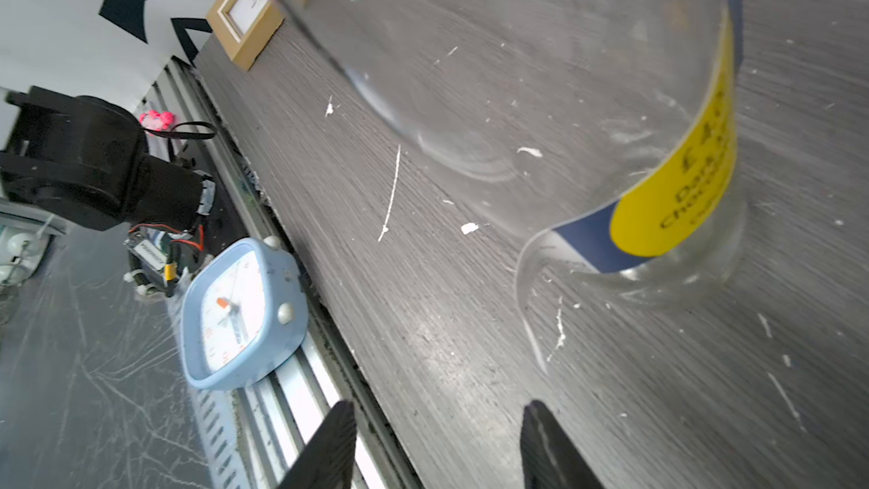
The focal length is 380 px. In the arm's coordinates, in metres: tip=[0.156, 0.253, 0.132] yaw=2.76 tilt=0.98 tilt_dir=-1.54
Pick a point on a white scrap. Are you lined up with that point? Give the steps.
White scrap: at (398, 146)
Spot straight below the gripper: (568, 397)
Offset right in the image ≈ -0.109 m
Offset up in the image ≈ 0.160 m
Image right, in the arm's axes = (cos(yaw), sin(yaw)) = (cos(2.76), sin(2.76)) = (-0.928, 0.372)
Image up, in the arm's axes = (-sin(yaw), cos(yaw)) = (-0.372, -0.928)
Move = offset right × image right + offset up × image up = -0.109 × (-0.928, 0.372) + 0.160 × (-0.372, -0.928) = (0.042, -0.189) m
Target = tip + move = (0.156, 0.253) + (0.042, -0.189) = (0.198, 0.064) m
Distance to move = √(0.042² + (-0.189)²) = 0.194 m
Lined up (within 0.02 m)? 0.194 ≥ 0.02, so no
